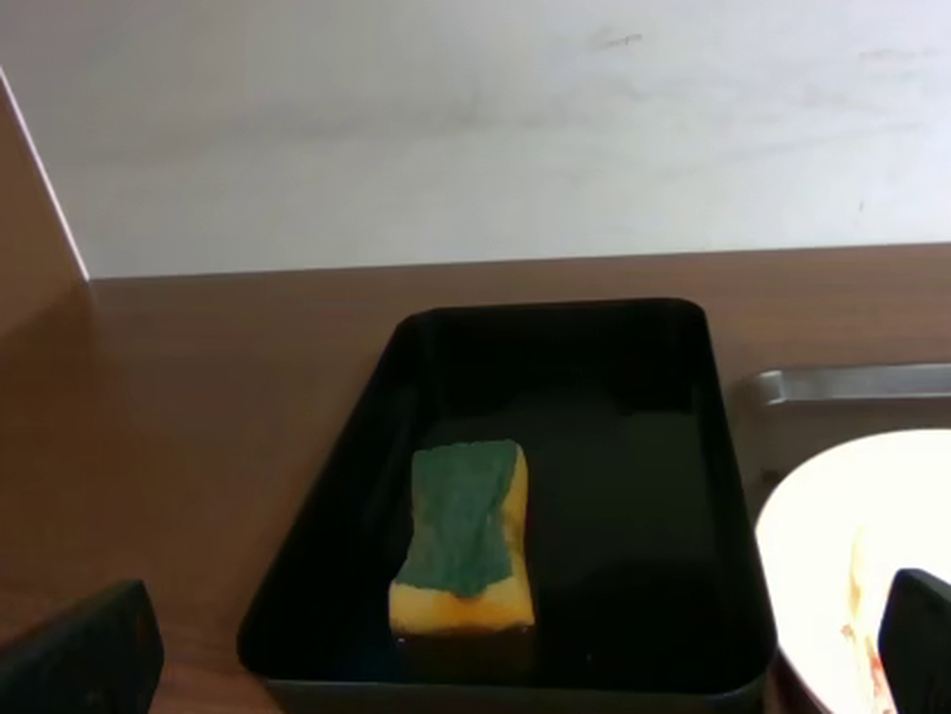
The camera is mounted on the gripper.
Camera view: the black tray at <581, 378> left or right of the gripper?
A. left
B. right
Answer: B.
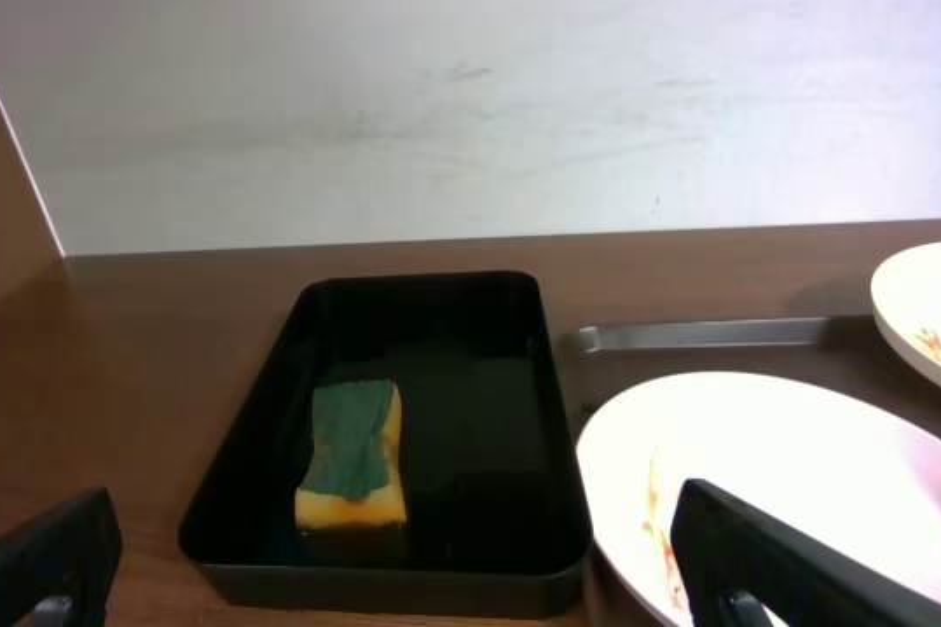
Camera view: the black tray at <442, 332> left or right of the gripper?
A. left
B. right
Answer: B.
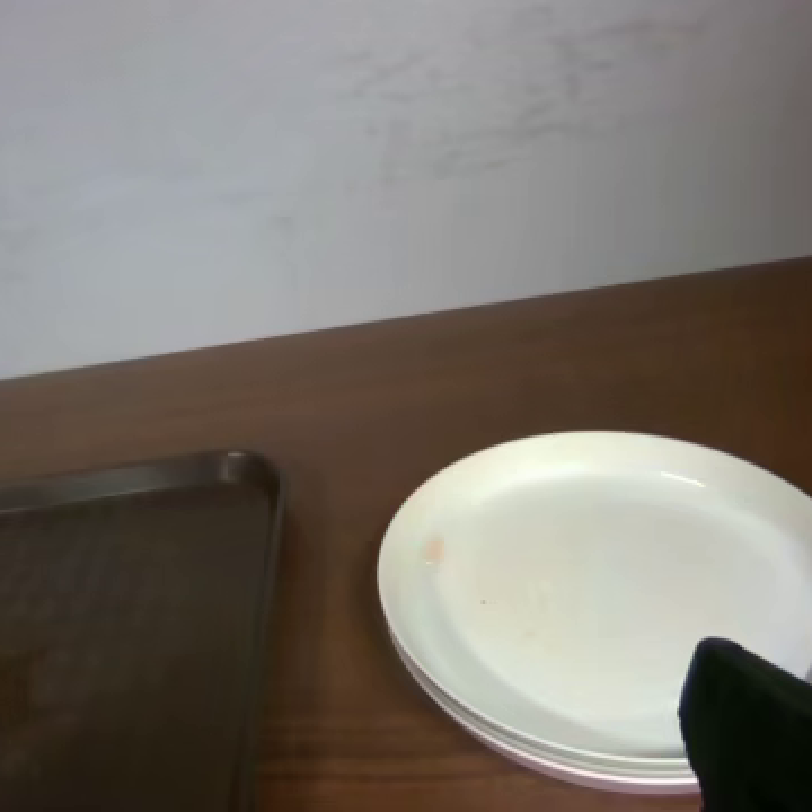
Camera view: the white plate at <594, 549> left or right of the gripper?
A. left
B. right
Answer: B.
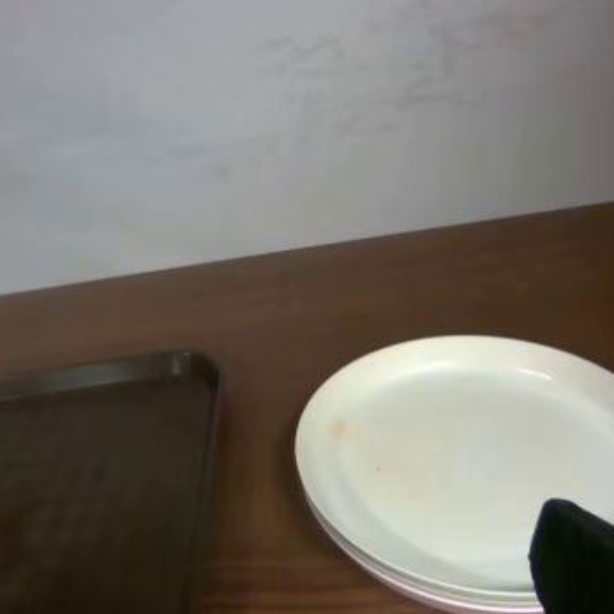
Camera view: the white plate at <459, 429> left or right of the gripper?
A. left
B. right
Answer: B.
